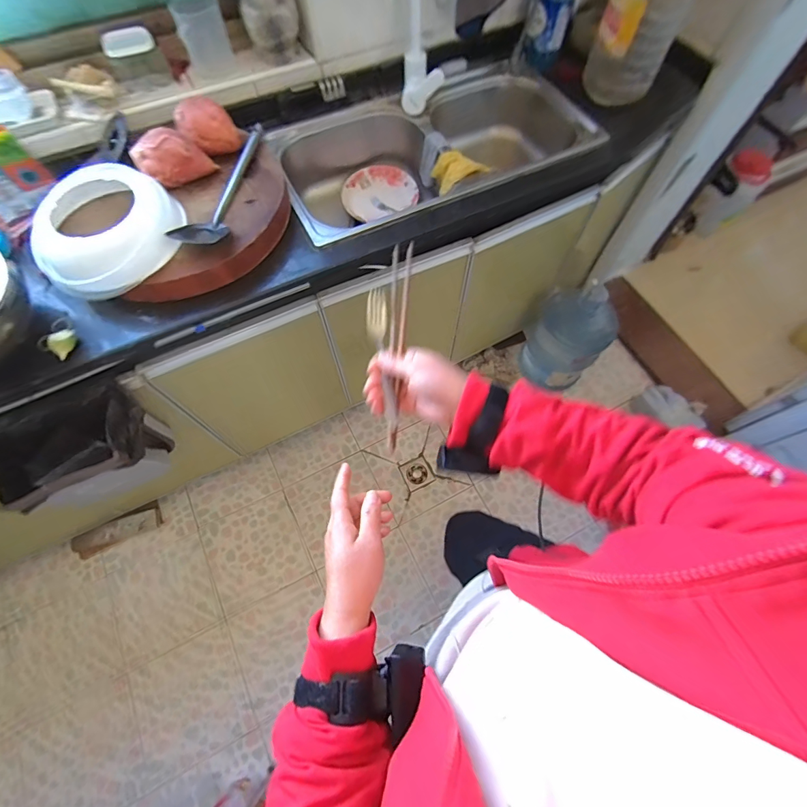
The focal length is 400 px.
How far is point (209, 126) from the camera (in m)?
0.734
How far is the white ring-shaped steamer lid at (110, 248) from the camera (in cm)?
69.0
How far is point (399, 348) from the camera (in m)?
0.461
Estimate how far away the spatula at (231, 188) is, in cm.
74.5
